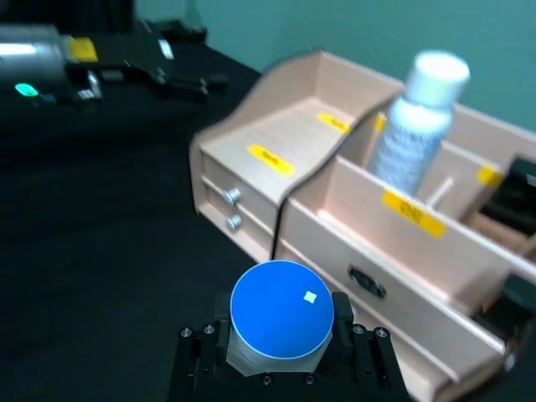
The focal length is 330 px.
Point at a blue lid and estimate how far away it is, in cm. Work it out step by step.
Location: (281, 303)
Edges: (230, 309), (333, 309)
Size in pixels = 333 - 230 = 103 px
Actual size ~ 4.6 cm
Distance = focal length * actual size / size in pixels = 330 * 4.6 / 103 = 14.7 cm
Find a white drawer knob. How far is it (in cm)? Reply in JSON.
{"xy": [233, 222], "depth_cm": 32.0}
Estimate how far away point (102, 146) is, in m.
0.432
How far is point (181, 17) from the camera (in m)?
0.757
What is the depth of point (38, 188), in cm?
36.5
